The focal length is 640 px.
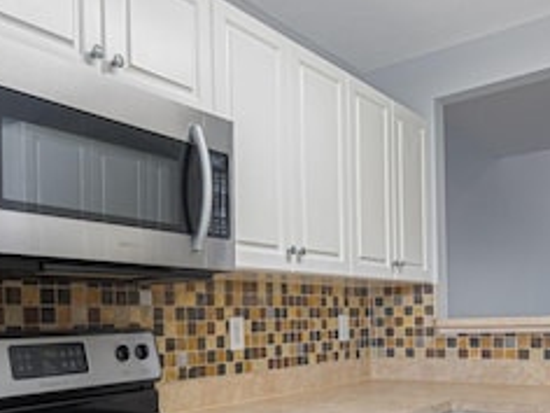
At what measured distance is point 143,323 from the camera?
183 centimetres

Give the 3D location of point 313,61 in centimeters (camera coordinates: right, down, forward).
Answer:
(11, -45, 221)

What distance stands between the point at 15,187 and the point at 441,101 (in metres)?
2.23

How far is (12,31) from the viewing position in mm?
1276

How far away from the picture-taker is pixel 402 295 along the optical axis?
2.94 meters

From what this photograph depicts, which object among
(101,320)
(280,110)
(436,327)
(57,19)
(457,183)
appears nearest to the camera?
(57,19)

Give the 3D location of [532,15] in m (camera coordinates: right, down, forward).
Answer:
(0.98, -0.71, 2.74)

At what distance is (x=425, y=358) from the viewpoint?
2.82 m

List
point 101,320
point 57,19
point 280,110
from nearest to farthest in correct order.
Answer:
point 57,19 → point 101,320 → point 280,110

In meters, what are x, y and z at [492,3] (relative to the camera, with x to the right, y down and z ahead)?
(0.79, -0.72, 2.63)

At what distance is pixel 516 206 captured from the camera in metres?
4.79

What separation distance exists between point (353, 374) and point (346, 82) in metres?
1.25

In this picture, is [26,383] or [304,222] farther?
[304,222]

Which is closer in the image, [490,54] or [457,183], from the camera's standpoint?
[490,54]

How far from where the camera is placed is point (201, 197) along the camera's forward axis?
1.50 meters

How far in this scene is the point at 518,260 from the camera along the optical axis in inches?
182

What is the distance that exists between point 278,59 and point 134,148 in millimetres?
772

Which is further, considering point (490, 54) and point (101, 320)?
point (490, 54)

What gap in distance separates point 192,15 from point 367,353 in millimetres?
1824

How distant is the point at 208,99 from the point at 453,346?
165cm

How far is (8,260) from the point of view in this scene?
3.85 ft

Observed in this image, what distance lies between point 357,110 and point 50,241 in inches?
58.9

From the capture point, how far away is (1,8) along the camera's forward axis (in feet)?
4.14
